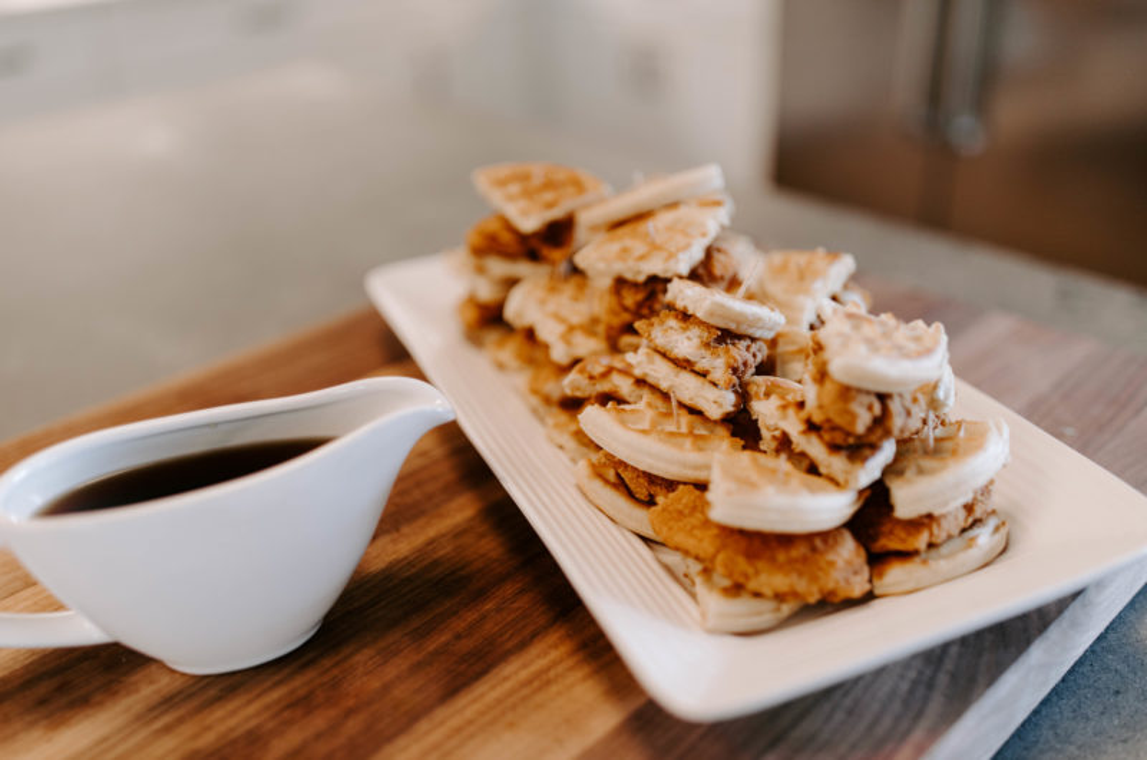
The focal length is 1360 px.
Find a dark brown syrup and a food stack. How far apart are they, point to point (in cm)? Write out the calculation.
Dark brown syrup: at (179, 475), depth ≈ 42.5 cm
Food stack: at (734, 396), depth ≈ 46.1 cm
Offset across the image ≈ 18.0 cm
Depth offset = 46.1 - 42.5 = 3.6 cm
Total distance = √(offset across the image² + depth offset²) = √(18.0² + 3.6²) = 18.4 cm
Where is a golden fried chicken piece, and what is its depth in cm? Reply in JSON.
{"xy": [764, 552], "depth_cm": 40.7}
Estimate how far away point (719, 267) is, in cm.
52.7
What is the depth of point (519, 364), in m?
0.578
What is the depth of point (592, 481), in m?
0.461
